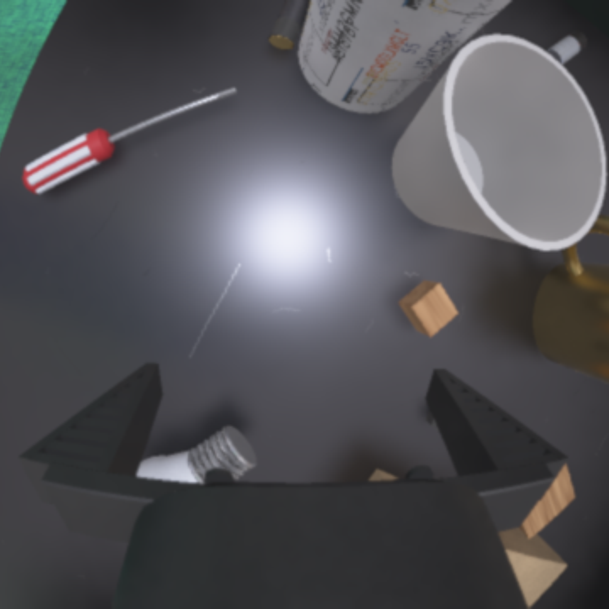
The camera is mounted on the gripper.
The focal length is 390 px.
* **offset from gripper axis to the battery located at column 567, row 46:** 20 cm right, 16 cm up
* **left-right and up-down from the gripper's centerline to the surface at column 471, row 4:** 5 cm right, 11 cm up
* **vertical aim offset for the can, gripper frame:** 10 cm up
